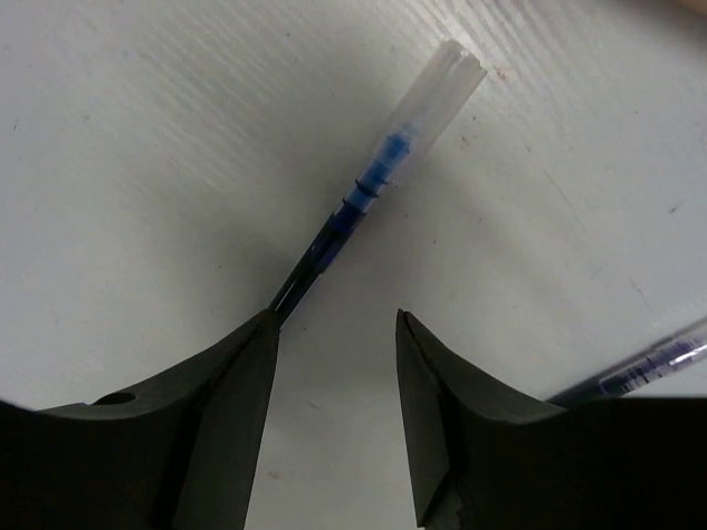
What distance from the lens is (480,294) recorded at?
16.6cm

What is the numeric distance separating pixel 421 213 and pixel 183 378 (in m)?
0.097

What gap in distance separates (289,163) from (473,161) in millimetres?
61

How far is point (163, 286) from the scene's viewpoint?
0.559 ft

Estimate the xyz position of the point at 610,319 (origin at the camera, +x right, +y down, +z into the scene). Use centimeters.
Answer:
(10.0, 2.1, 16.9)

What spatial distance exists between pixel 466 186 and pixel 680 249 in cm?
8.2

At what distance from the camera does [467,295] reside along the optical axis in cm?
16.7

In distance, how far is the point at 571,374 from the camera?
0.596 feet

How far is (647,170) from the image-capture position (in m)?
0.143

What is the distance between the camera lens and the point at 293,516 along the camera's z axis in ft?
0.766

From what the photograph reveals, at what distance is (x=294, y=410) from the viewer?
7.79 inches

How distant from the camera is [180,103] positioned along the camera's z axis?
0.139 meters

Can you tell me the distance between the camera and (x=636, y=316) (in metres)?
0.168

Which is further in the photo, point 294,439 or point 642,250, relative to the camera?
point 294,439

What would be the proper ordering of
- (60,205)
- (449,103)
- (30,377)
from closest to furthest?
(449,103)
(60,205)
(30,377)

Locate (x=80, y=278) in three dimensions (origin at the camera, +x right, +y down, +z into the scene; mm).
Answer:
(-107, 5, 170)

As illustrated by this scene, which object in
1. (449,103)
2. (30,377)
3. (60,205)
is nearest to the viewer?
(449,103)

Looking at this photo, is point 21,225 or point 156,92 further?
point 21,225

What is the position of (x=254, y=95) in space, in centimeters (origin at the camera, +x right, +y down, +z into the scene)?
(-3.1, -5.3, 13.7)

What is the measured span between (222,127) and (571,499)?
13.7 centimetres

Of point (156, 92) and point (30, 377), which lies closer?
point (156, 92)

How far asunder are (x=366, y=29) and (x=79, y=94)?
93mm

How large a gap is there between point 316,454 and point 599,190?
168 mm
